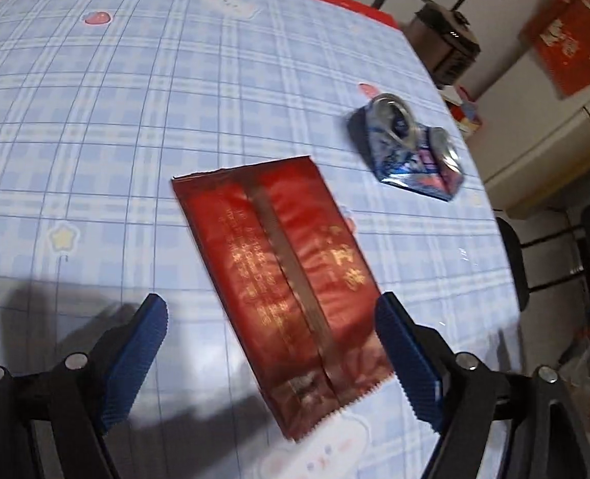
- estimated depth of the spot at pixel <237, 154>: 0.190 m
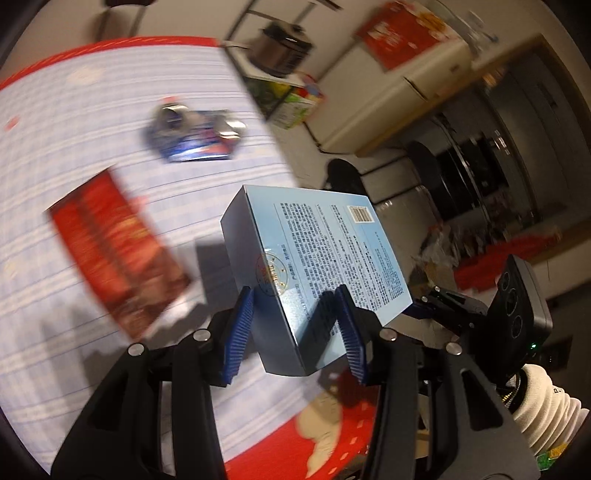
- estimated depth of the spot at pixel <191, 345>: 0.068 m
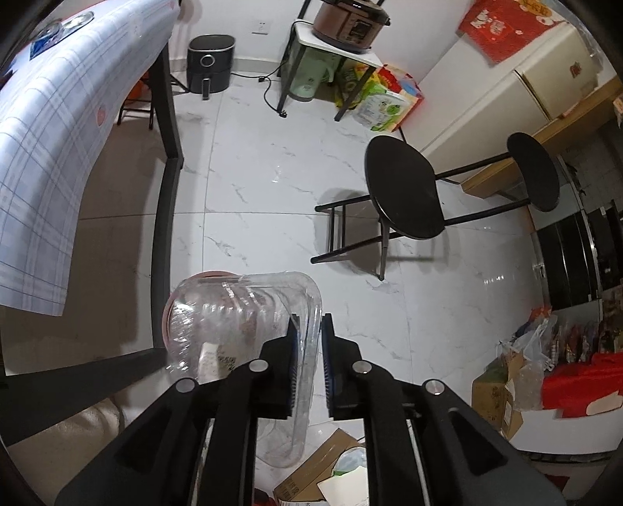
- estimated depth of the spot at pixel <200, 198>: 0.804 m
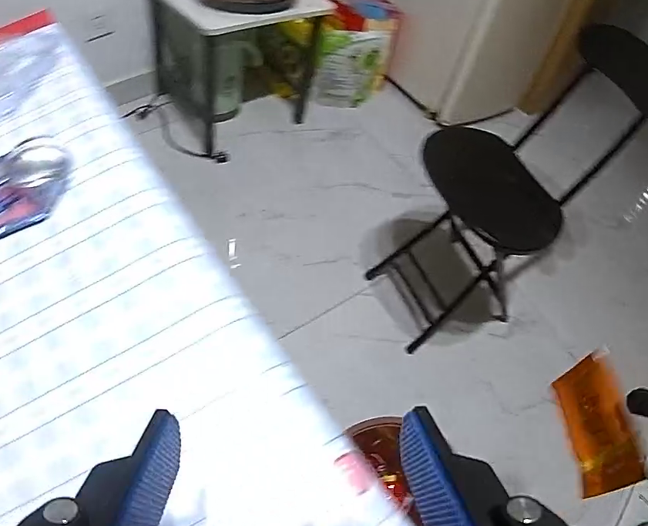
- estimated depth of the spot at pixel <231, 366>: 0.248 m
